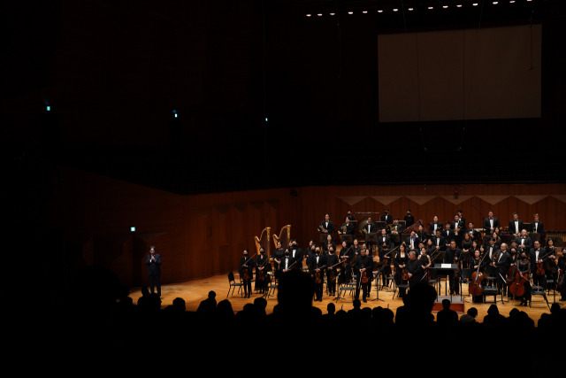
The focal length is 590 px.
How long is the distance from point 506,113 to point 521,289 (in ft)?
31.3

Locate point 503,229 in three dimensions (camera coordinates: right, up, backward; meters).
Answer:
(6.88, -1.27, -18.36)

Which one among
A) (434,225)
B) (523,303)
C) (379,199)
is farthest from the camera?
(379,199)

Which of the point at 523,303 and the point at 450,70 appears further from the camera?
the point at 450,70

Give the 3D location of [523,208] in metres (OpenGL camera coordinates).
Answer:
(8.35, -0.67, -20.42)

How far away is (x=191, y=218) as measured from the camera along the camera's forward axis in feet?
57.3

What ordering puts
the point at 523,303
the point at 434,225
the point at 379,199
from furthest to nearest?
the point at 379,199 → the point at 434,225 → the point at 523,303

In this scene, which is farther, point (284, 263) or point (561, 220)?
point (561, 220)

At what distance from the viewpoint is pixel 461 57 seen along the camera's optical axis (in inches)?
823

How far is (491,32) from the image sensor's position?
803 inches

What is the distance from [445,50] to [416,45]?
3.32 feet

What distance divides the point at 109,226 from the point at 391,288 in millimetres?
7770

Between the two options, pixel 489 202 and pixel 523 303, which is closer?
pixel 523 303

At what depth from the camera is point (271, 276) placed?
16.5 meters

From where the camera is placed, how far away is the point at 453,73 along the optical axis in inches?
830

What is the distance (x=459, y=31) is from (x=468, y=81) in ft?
5.88

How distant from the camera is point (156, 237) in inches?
657

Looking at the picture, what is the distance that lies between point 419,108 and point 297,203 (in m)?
5.70

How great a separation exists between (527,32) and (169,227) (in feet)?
45.0

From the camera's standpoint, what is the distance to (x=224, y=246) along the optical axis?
18531 millimetres

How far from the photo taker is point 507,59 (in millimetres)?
20500

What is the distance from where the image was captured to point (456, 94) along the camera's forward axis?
69.7 feet

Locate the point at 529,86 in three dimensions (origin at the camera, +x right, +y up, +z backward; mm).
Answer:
(8583, 3575, -20531)
